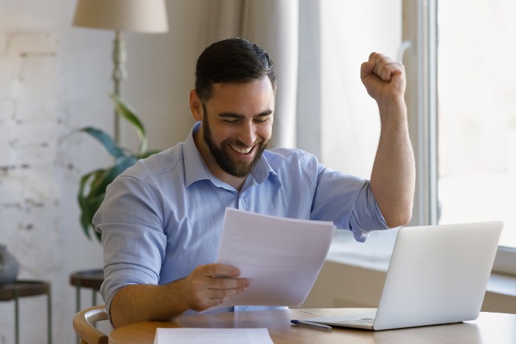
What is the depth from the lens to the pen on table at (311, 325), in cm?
304.3
